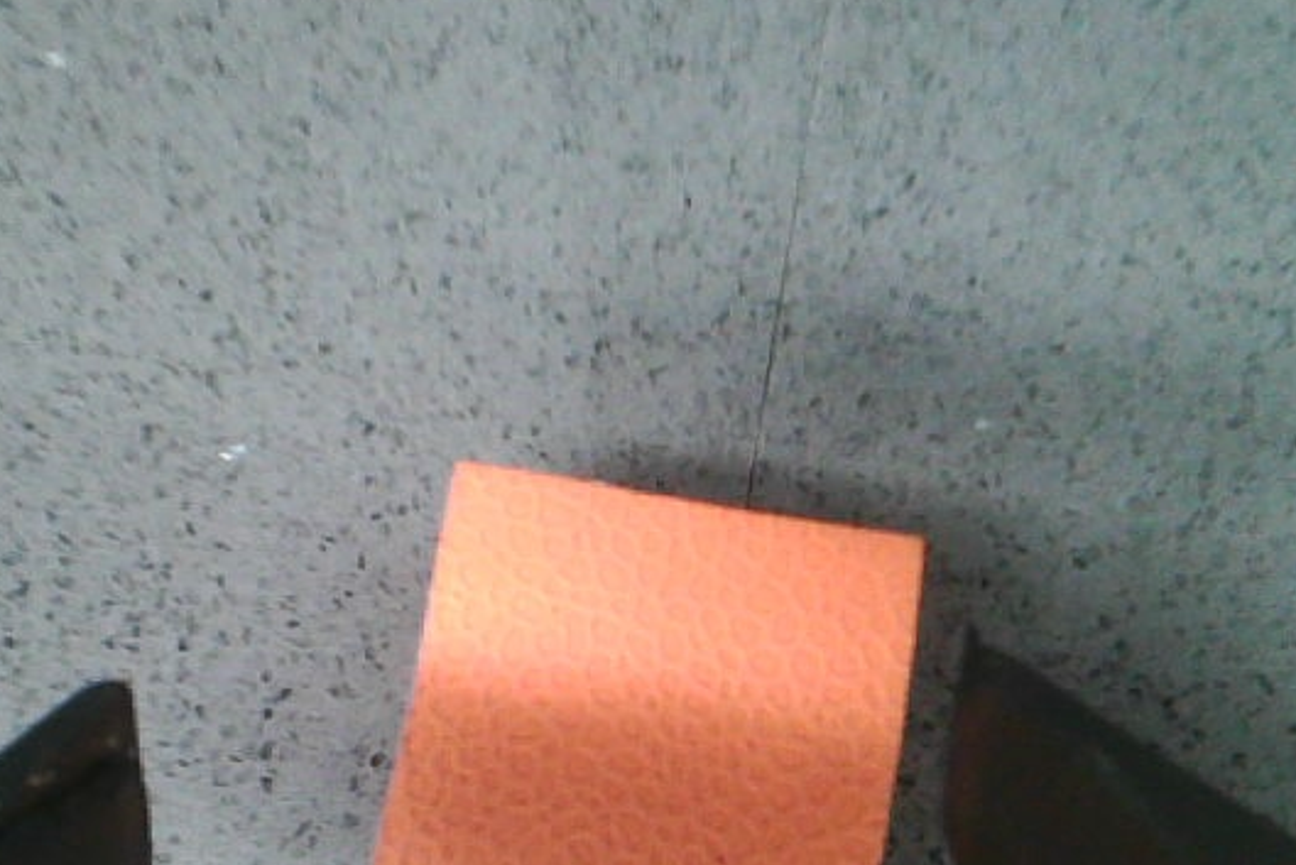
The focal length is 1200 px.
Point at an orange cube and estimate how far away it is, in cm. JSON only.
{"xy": [638, 814], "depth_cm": 14.6}
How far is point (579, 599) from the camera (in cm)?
15.4
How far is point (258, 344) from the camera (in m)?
0.23
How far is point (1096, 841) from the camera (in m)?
0.09
